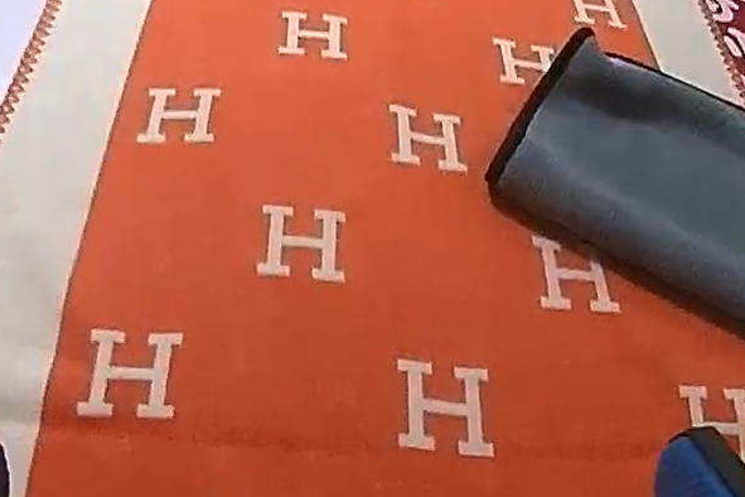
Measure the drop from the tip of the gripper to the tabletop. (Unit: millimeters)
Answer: 211
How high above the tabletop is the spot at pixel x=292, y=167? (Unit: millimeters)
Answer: 0
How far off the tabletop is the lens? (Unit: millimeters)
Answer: 334
